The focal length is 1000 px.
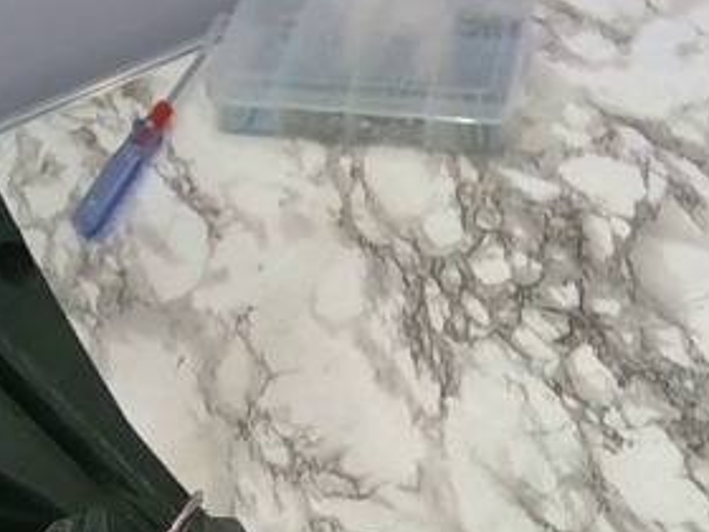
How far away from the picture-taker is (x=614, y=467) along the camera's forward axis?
532mm

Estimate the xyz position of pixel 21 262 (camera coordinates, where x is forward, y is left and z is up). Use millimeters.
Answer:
(185, 64, 1)

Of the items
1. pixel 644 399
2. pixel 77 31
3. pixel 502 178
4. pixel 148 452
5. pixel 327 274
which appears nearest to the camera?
pixel 148 452

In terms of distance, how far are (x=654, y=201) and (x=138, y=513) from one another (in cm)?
52.4

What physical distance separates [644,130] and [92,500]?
1.887 ft

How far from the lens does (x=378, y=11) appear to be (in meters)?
0.73

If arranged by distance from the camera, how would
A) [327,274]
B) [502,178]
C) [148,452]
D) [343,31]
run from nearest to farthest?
[148,452]
[327,274]
[502,178]
[343,31]

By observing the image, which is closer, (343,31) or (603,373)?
(603,373)

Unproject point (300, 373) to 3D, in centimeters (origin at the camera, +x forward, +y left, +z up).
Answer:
(58.1, 3.2, -6.3)

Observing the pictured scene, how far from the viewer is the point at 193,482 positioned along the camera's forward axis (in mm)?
537

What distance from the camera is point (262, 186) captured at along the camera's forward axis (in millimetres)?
679

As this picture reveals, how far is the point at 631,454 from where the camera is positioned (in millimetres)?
537

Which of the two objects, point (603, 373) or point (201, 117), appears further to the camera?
point (201, 117)

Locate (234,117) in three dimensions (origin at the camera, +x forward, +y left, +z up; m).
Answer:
(0.708, 0.085, 0.102)

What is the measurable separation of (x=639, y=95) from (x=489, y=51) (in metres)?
0.10

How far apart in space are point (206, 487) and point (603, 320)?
9.61 inches

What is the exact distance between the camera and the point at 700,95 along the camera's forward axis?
27.75 inches

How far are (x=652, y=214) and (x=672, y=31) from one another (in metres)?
0.17

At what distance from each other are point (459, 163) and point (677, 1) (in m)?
0.21

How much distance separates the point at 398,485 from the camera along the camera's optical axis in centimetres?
53.1

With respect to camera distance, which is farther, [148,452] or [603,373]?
[603,373]

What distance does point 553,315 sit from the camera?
598 millimetres

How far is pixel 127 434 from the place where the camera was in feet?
0.60
